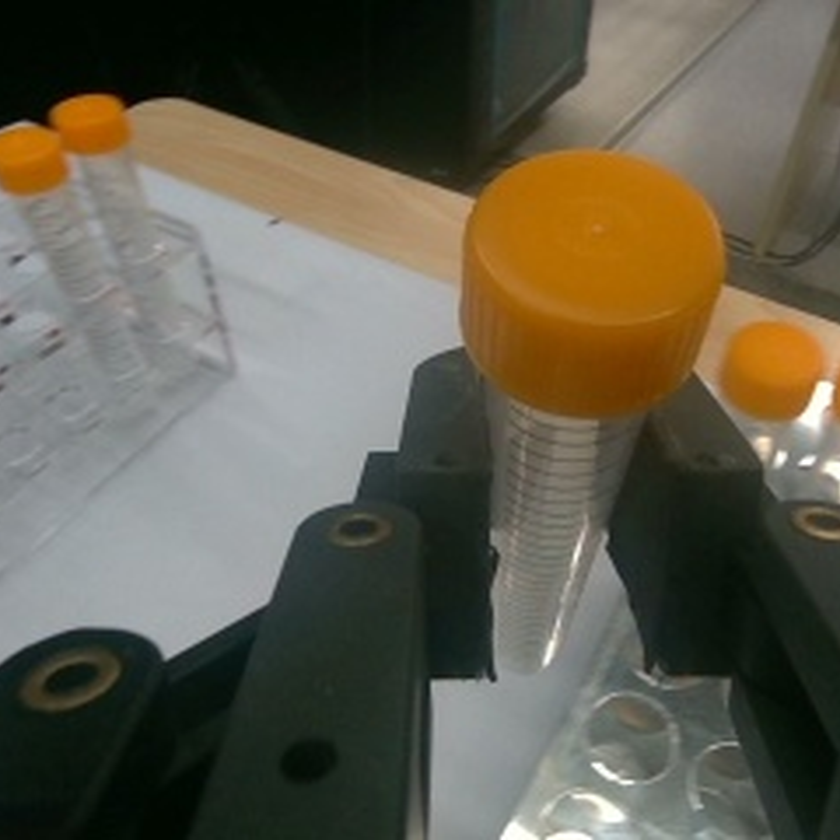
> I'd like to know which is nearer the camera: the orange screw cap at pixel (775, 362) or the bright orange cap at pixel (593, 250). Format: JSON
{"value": "bright orange cap"}
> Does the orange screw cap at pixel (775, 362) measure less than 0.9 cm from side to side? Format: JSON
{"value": false}
